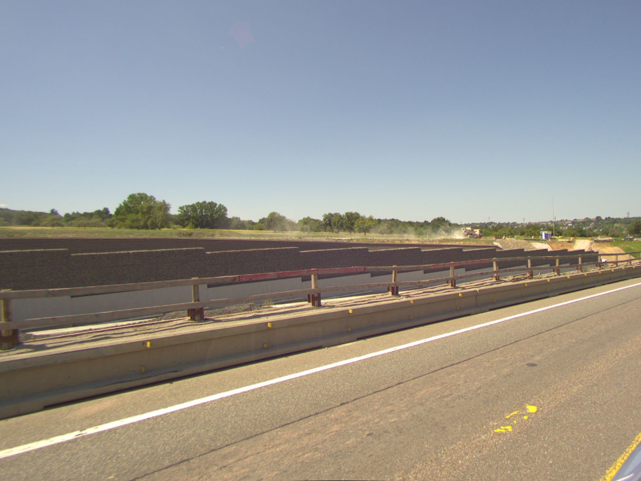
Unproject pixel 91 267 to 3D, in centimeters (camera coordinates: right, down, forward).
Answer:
(-1706, 190, 3075)

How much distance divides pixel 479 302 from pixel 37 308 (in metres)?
30.6

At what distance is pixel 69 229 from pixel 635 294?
8919cm

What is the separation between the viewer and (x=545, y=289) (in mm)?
10714

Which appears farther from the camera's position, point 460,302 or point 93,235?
point 93,235

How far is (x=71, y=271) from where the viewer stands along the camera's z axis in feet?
98.5

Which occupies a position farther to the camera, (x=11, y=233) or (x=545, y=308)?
(x=11, y=233)

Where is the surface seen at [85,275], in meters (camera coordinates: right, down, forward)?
(-17.41, 2.47, 30.52)

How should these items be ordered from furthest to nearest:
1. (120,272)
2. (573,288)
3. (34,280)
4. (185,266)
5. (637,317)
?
(185,266) → (120,272) → (34,280) → (573,288) → (637,317)

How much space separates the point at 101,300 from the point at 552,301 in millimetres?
30860

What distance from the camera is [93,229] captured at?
81.9 metres

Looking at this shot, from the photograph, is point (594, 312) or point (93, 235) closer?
point (594, 312)

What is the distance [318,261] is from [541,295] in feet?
110

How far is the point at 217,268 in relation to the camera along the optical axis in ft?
120

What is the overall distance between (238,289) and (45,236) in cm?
4944

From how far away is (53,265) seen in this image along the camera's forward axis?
29.4 m

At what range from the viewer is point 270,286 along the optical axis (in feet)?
129

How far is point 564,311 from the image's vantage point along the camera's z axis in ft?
26.5

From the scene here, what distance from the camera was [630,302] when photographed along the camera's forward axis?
9.16m

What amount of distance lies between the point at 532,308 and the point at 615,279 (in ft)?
27.6

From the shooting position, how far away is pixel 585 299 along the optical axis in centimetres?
973

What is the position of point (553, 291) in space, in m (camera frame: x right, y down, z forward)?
(6.54, 1.37, 10.83)

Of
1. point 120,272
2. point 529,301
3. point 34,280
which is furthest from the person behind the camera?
point 120,272
